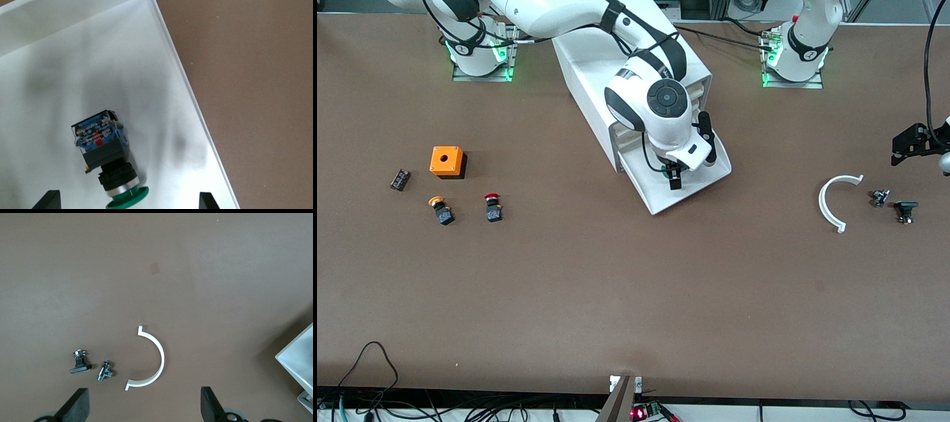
Aligning the claw with the button at pixel [108, 158] in the gripper's own frame takes 2.0 cm to the left and 2.1 cm up.
Projected onto the approach axis, the distance from the fingertips to the button at pixel [108, 158] comes to 2.5 cm.
